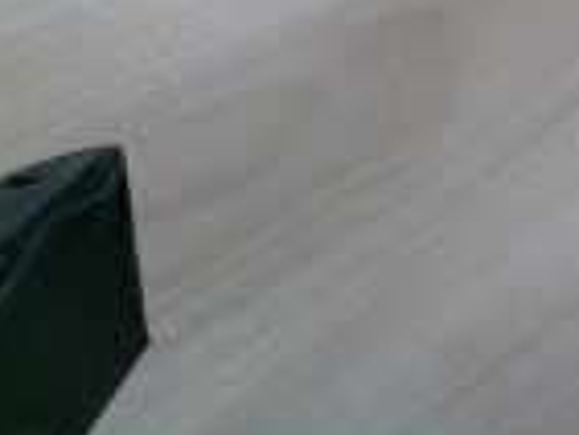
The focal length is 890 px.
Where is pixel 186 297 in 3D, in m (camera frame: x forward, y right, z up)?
(0.143, -0.015, -0.012)

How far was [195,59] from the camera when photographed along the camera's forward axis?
6.62 inches

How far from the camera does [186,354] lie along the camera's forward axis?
0.138 meters

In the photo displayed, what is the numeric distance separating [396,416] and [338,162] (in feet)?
0.148

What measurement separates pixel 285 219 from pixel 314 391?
29mm

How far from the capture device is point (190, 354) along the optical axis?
0.138 m

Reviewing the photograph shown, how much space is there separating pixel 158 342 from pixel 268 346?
16 millimetres

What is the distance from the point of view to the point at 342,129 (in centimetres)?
15.7

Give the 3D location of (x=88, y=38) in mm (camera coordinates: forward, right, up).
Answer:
(173, -36, 34)

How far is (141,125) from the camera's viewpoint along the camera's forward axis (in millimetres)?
161

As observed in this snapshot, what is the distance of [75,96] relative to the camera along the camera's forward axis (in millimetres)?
166

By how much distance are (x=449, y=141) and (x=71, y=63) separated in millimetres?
70

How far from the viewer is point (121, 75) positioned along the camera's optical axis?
0.168 meters

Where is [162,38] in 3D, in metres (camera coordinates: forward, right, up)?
(0.172, -0.023, 0.034)

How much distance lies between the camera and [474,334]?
135mm

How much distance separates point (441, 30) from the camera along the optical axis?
0.550 ft

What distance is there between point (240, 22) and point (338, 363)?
0.234ft

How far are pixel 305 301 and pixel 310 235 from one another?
12 mm
